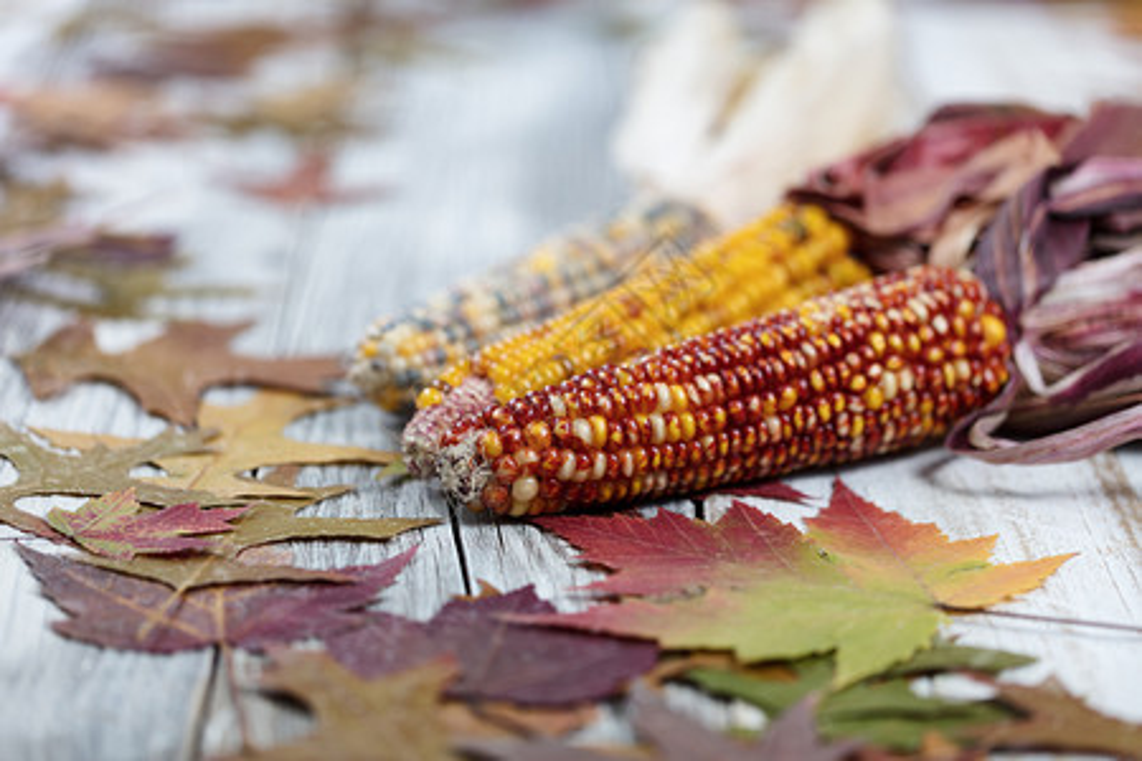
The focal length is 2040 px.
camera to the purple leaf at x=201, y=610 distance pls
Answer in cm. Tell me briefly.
Approximately 48.4 centimetres.
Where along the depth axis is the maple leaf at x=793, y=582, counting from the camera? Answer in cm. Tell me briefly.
49.0 centimetres.
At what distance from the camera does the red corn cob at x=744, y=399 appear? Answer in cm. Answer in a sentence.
I'd estimate 53.2 centimetres.
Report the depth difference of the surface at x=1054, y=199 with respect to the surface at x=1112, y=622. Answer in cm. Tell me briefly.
By about 11.9 centimetres.
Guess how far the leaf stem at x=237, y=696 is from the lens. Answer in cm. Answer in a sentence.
It's roughly 45.5 centimetres from the lens.
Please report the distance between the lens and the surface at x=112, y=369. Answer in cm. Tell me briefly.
About 62.5 centimetres.
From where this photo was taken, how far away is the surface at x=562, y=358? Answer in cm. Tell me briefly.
About 54.1 centimetres.
